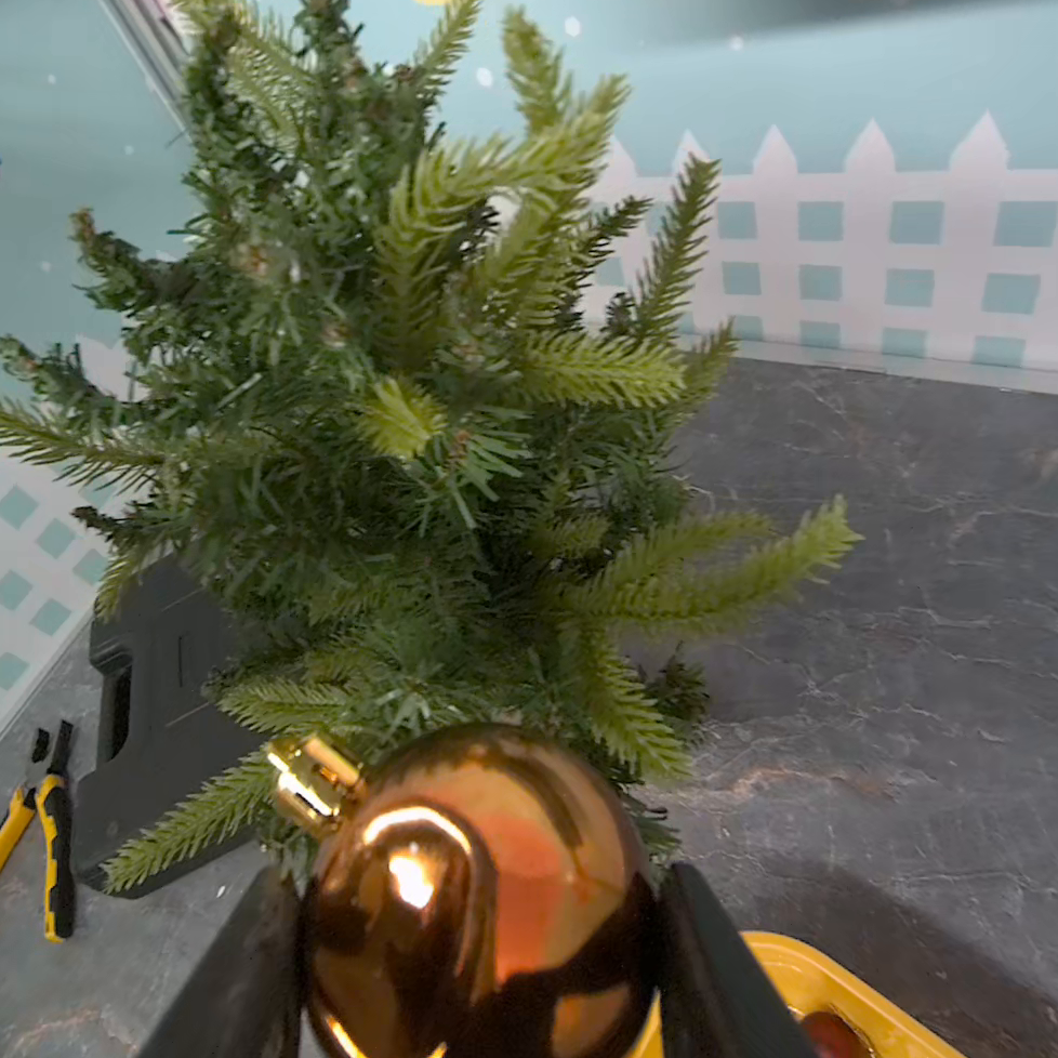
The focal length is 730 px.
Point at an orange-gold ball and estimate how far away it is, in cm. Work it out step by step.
Position in the image: (476, 898)
Edges: (306, 940), (648, 940)
Size in pixels = 648 - 306 = 342 px
True size: about 3.7 cm
Distance from the camera = focal length * true size / size in pixels = 730 * 3.7 / 342 = 7.9 cm
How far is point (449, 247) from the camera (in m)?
0.181
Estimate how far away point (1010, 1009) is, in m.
0.323
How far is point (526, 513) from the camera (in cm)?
29.6
